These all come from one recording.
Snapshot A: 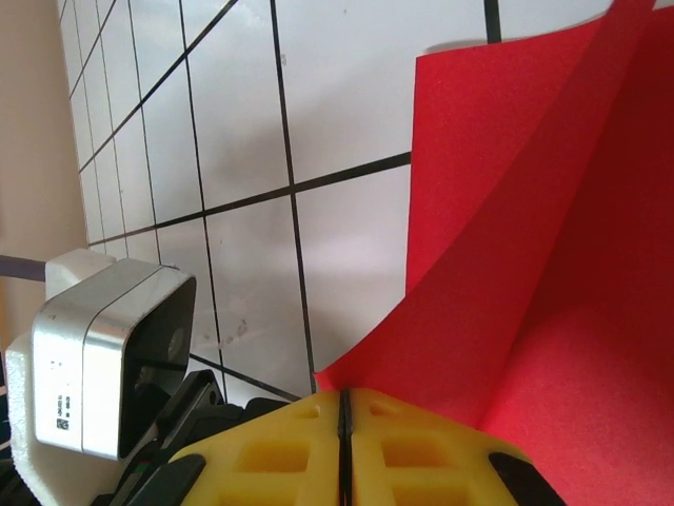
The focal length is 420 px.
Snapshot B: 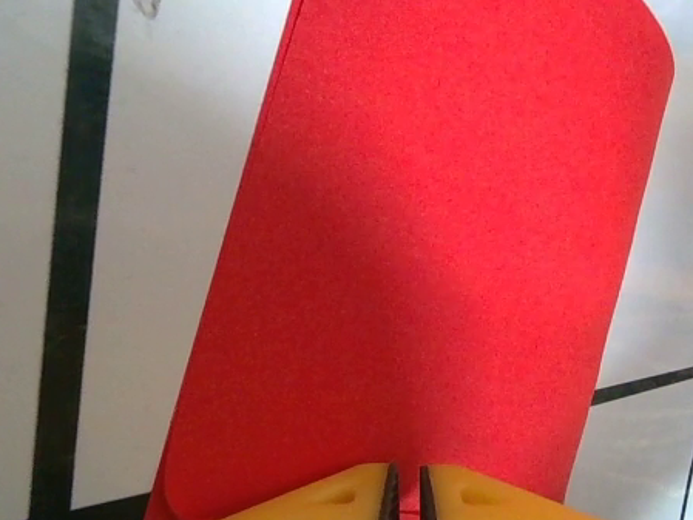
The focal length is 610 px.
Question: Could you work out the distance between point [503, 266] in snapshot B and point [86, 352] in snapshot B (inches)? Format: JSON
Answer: {"estimate_in": 2.7}

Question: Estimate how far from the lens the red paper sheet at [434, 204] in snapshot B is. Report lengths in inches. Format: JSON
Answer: {"estimate_in": 3.6}

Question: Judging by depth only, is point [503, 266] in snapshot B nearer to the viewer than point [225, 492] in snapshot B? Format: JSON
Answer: {"estimate": false}

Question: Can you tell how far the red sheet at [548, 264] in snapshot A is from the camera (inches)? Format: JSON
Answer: {"estimate_in": 4.0}

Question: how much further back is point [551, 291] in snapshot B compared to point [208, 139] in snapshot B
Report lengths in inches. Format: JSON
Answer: {"estimate_in": 1.8}

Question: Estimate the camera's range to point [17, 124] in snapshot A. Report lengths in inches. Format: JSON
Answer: {"estimate_in": 22.0}

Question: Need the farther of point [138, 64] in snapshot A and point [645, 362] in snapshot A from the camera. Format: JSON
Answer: {"estimate": "point [138, 64] in snapshot A"}

